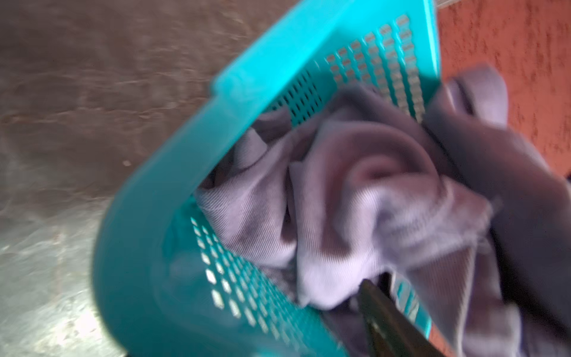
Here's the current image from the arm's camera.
> Is the teal basket near x=185, y=300 less than 0.085 m from the gripper's fingertips? Reply YES or NO.
YES
